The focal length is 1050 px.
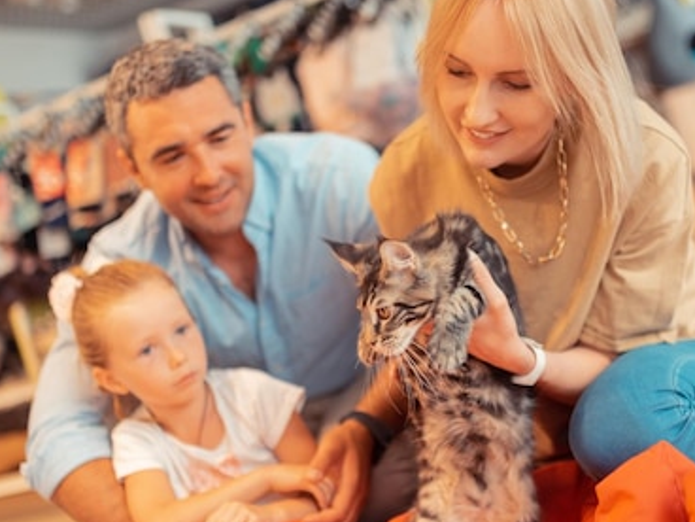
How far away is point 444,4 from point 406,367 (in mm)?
569

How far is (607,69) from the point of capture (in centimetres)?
163

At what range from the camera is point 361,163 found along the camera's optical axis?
240 centimetres

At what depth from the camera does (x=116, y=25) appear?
1090cm

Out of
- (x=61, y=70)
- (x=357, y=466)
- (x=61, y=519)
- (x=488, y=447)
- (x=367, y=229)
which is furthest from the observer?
(x=61, y=70)

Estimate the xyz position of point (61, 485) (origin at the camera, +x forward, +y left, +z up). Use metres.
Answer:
(2.07, 0.56, -0.44)

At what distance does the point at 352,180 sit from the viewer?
234 centimetres

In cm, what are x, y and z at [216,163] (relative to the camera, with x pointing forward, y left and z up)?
(212, 26, 19)

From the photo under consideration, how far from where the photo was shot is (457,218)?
1.61 meters

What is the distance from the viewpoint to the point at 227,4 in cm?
1038

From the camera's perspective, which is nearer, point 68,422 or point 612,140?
point 612,140

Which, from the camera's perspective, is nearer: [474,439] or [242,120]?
[474,439]

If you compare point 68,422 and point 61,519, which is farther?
point 61,519

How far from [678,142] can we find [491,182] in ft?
1.04

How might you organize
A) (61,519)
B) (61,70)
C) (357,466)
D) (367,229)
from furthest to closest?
(61,70) > (61,519) > (367,229) > (357,466)

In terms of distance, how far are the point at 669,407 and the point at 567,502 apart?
30 centimetres

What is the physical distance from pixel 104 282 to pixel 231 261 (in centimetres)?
41

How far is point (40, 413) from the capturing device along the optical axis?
2202mm

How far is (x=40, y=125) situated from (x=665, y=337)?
13.3 feet

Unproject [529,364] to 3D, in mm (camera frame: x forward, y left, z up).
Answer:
(1600, -279, -158)

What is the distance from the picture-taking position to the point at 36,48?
10.4 metres

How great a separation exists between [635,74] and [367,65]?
88.4 inches

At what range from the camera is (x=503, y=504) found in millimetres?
1614
